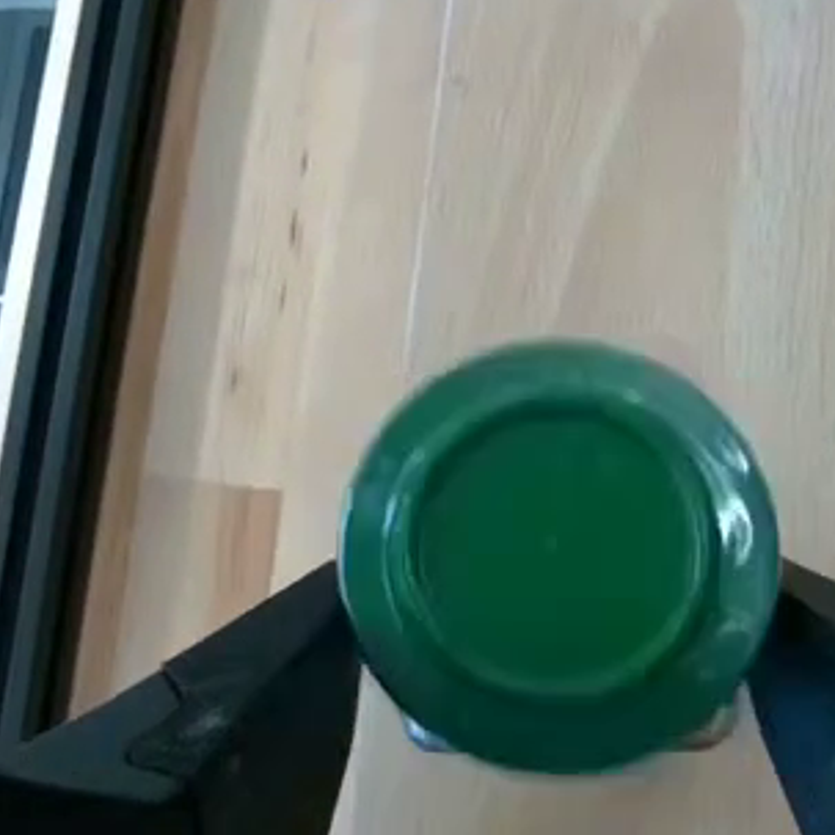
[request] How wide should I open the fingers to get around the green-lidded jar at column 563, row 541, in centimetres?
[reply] About 4.0 cm.
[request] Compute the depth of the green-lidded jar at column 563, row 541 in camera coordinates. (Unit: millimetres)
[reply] About 80 mm.
